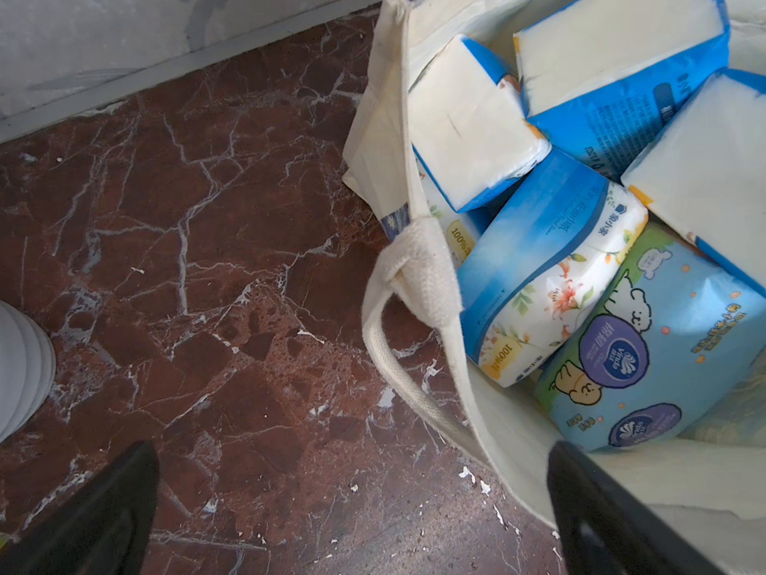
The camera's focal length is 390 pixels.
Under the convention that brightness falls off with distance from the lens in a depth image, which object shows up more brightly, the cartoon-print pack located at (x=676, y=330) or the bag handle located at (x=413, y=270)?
the bag handle
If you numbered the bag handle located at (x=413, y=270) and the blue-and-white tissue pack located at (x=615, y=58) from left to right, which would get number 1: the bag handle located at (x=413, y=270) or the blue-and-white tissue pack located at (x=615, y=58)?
the bag handle
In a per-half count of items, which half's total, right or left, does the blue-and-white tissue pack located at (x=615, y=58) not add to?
left
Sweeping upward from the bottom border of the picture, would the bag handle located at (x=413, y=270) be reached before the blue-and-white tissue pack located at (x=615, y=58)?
yes
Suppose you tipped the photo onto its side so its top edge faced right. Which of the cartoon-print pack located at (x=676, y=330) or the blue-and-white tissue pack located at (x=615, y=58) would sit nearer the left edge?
the cartoon-print pack
